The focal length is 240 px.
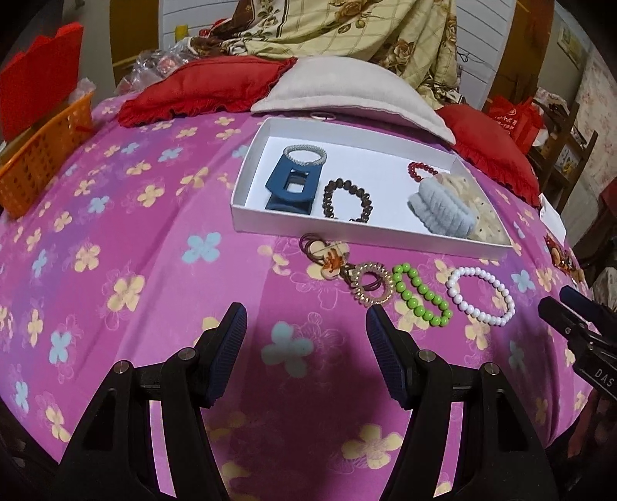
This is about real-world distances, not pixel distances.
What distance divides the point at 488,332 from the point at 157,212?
0.372m

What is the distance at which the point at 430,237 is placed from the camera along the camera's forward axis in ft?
0.685

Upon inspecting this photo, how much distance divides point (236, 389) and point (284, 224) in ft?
0.455

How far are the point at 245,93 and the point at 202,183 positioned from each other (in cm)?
28.5

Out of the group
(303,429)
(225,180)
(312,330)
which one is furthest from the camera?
(225,180)

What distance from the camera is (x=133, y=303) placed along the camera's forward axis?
159mm

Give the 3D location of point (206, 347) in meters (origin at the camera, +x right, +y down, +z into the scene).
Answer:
(-0.036, 0.035, 0.078)

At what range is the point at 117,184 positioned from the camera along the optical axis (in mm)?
244

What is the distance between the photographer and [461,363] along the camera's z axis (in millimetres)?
161

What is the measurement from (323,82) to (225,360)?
1.518 feet

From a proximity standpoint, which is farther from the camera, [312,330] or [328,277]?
[328,277]

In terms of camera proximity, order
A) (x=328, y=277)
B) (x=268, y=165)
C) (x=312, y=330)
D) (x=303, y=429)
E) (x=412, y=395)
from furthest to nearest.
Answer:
1. (x=268, y=165)
2. (x=328, y=277)
3. (x=312, y=330)
4. (x=303, y=429)
5. (x=412, y=395)

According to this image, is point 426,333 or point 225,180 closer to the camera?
point 426,333

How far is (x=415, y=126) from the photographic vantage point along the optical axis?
408mm

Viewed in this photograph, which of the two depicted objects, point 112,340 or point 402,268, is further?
point 402,268

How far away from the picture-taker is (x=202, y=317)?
16.5cm

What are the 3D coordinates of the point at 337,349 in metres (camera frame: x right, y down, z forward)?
(0.024, 0.071, 0.164)

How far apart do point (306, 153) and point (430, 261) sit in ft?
0.703

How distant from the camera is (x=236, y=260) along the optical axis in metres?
0.199

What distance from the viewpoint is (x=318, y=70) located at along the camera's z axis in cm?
37.4

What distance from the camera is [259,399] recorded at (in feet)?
0.445

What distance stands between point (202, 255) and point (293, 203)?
0.323 ft

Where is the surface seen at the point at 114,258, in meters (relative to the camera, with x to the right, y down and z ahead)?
(-0.189, 0.006, 0.180)
